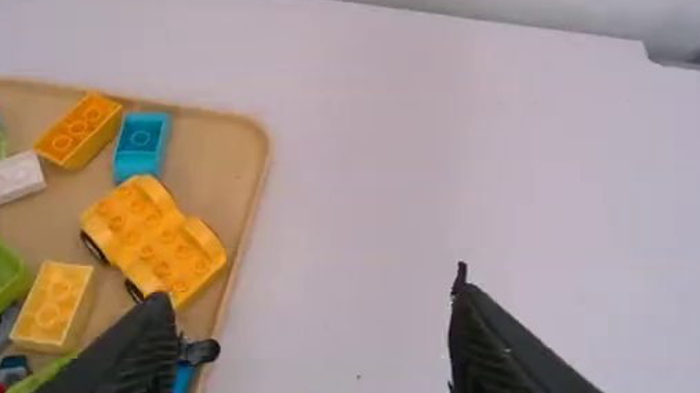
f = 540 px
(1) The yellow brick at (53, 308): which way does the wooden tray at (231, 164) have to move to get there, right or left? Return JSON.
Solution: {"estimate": "left"}
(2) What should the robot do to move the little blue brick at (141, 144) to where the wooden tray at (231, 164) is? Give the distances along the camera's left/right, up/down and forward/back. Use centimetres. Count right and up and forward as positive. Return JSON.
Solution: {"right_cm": 6.4, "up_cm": -1.6, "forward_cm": 1.6}
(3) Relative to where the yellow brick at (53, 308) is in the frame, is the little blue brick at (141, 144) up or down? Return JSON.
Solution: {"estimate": "up"}
